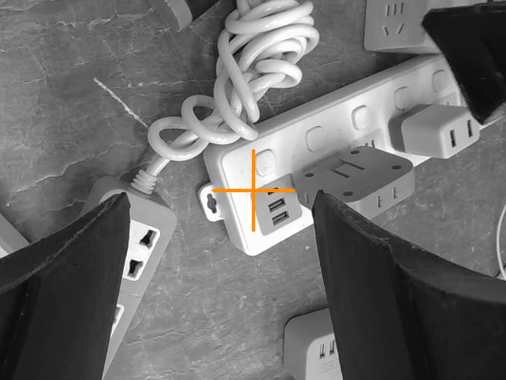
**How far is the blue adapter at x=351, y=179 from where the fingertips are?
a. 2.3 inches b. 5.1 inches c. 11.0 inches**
b

